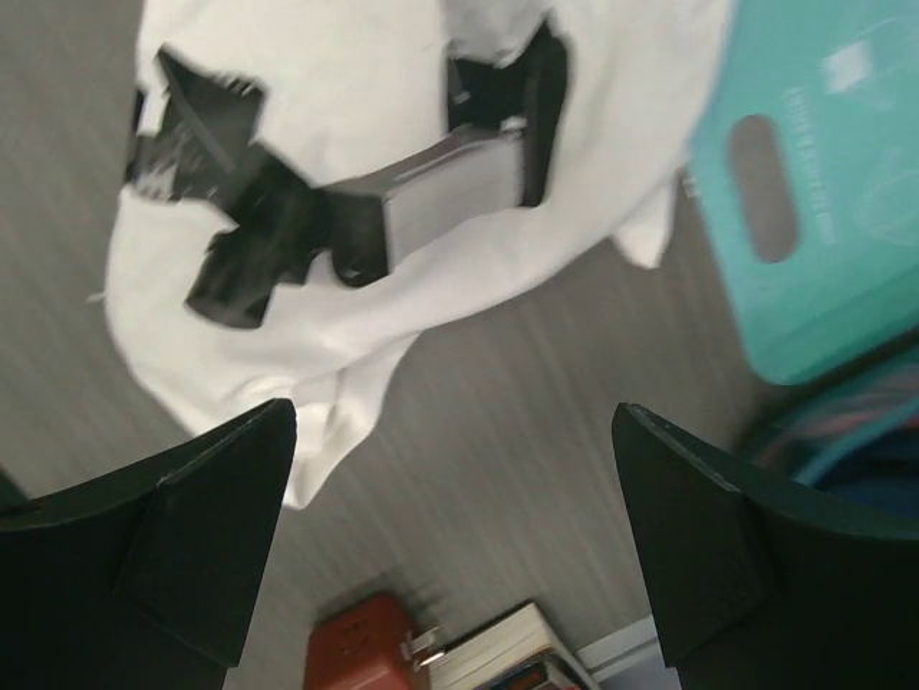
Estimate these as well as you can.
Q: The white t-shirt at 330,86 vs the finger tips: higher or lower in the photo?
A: higher
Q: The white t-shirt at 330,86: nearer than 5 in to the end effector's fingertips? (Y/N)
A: N
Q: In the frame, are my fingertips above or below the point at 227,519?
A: above
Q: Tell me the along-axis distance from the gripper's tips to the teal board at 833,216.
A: 0.175 m
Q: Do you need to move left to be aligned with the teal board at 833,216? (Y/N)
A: N
